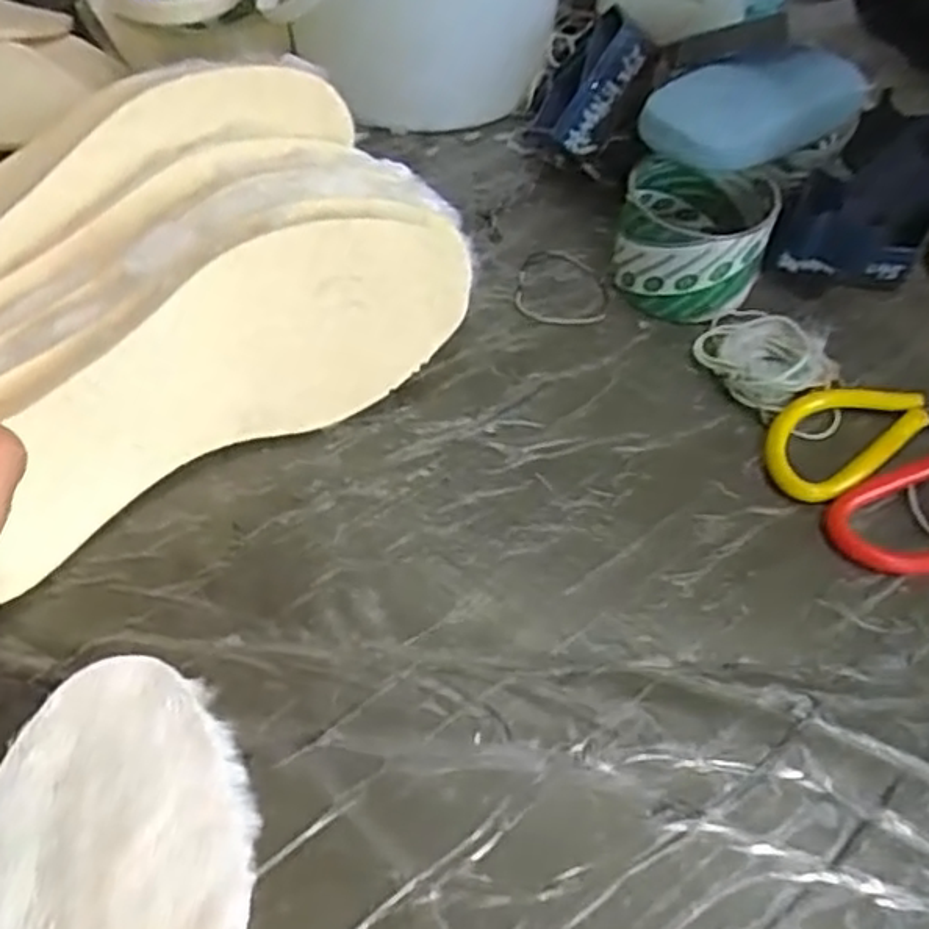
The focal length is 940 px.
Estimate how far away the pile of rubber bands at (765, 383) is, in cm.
49.7
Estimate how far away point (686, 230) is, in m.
0.50
